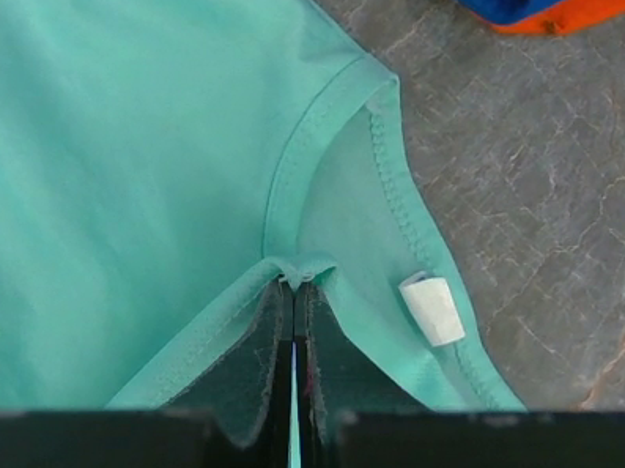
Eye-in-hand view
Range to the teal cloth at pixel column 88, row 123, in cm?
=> 22.6 cm
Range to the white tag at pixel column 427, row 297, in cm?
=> 23.4 cm
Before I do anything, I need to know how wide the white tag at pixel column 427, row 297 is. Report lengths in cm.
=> 1.6 cm
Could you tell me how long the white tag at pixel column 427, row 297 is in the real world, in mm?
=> 29 mm
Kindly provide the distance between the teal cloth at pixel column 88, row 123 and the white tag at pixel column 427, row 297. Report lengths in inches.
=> 5.6 in
